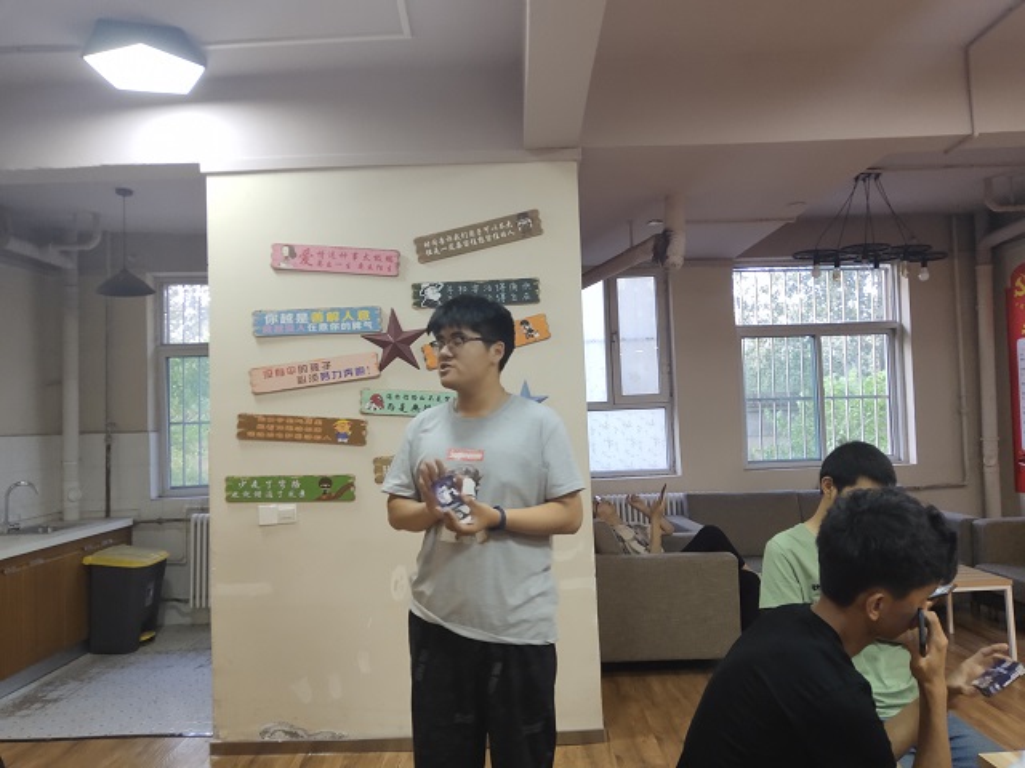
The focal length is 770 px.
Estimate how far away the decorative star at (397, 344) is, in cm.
355.7
